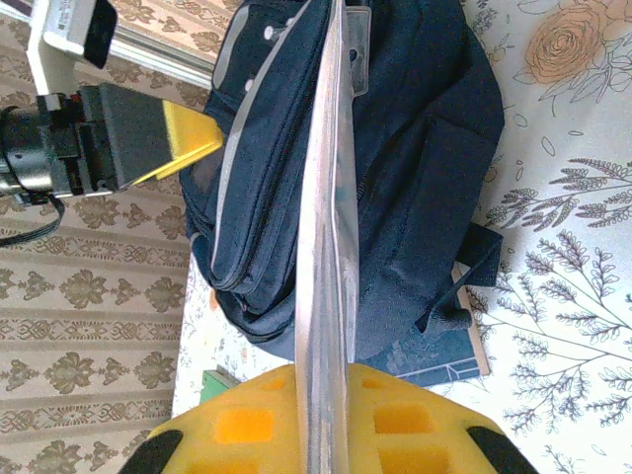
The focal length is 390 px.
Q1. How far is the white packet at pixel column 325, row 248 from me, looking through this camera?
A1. Roughly 0.076 meters

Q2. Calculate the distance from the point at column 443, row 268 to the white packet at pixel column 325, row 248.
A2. Roughly 0.133 meters

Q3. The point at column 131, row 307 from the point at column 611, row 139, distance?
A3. Roughly 0.737 meters

